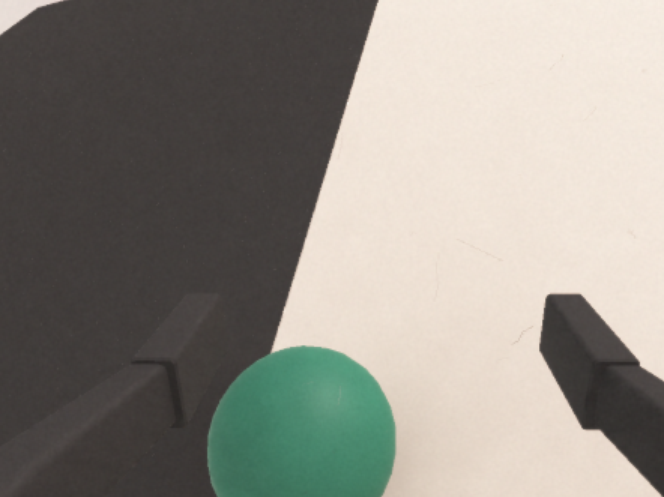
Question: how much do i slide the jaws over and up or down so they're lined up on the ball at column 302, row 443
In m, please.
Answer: 0.021 meters to the left and 0.024 meters down

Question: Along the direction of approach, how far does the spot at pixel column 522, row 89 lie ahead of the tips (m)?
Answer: 0.195 meters

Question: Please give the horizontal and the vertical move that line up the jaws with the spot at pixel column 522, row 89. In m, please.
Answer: 0.086 meters to the right and 0.054 meters up

